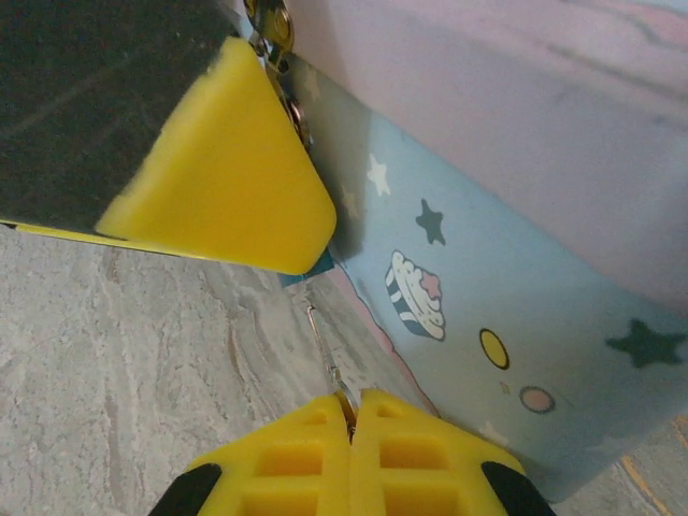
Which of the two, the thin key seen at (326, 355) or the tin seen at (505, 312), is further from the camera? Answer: the thin key
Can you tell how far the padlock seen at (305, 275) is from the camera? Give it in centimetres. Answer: around 9.5 cm
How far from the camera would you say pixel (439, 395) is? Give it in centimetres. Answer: around 8.2 cm
